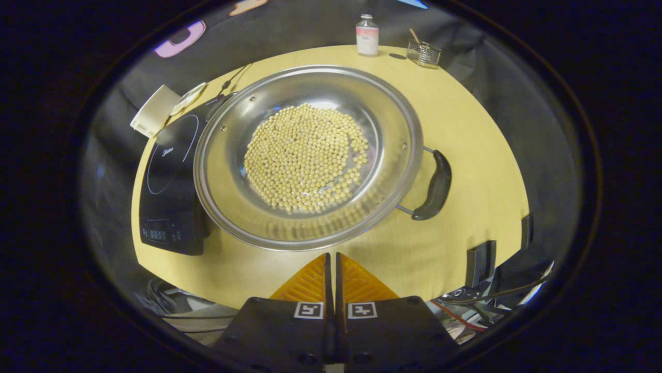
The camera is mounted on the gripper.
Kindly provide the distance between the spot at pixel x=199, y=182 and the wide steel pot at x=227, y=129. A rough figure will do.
0.10 m.
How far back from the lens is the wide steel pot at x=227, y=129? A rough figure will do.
0.21 m.
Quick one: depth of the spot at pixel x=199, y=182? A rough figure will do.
0.17 m.
